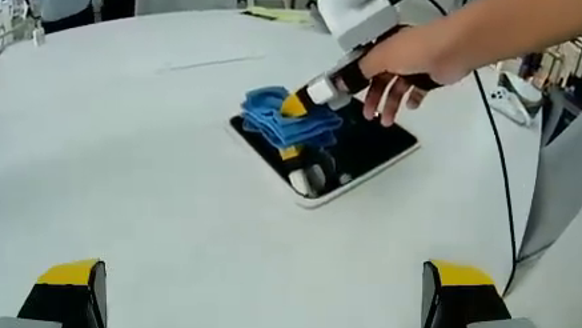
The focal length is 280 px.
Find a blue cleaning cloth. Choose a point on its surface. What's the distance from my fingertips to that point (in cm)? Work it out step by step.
Where the fingertips would meet: pixel (250, 249), depth ≈ 12.4 cm
Blue cleaning cloth: pixel (314, 128), depth ≈ 32.4 cm
Forward = object depth - fingertip depth = 32.4 - 12.4 = 20.0 cm
Right of the fingertips ≈ 7.2 cm
Down from the fingertips ≈ -6.5 cm
Distance = sqrt(forward^2 + right^2 + down^2) = sqrt(20.0^2 + 7.2^2 + (-6.5)^2) = 22.2 cm
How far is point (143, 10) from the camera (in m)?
0.995
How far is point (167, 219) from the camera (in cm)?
22.7
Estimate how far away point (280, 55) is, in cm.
61.4
